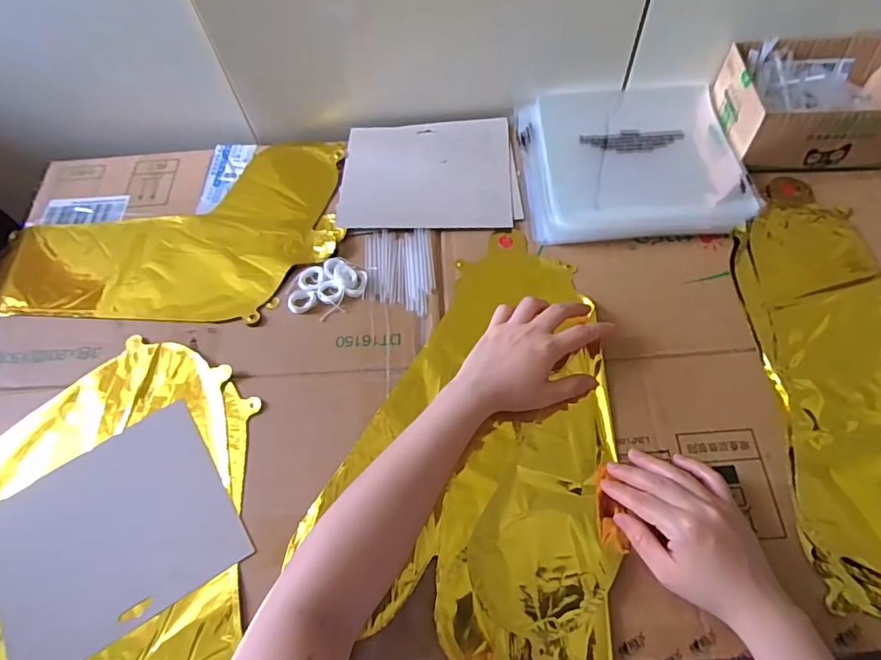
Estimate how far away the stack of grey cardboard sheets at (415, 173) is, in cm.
57.1
